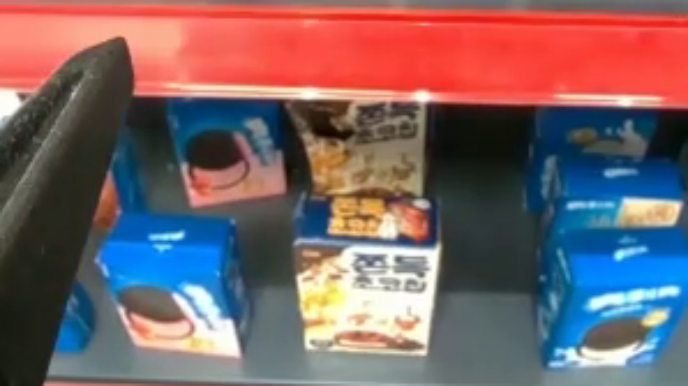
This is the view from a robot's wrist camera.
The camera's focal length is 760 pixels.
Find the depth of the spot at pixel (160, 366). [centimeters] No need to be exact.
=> ~64 cm
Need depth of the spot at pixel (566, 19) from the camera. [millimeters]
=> ~298 mm
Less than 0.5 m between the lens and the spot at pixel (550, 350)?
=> no
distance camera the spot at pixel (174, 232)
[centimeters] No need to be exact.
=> ~59 cm
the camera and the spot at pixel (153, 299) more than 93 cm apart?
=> no
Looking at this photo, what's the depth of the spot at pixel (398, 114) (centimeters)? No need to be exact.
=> ~61 cm
